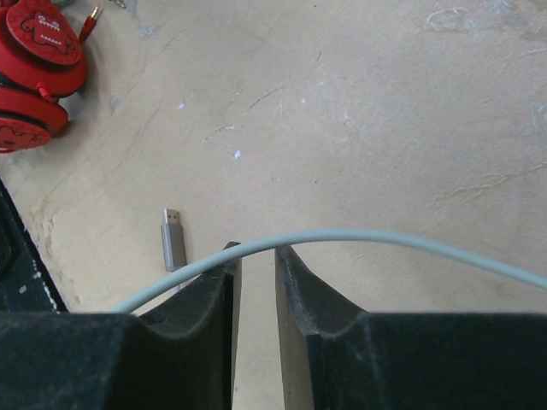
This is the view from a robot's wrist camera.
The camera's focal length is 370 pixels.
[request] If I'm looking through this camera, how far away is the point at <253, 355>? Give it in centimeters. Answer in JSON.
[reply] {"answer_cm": 25.0}
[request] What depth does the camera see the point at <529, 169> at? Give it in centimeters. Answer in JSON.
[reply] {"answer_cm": 18.6}
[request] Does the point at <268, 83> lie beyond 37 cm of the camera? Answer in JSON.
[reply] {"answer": false}
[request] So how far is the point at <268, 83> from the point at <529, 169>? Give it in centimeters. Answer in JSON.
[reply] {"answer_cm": 16.4}
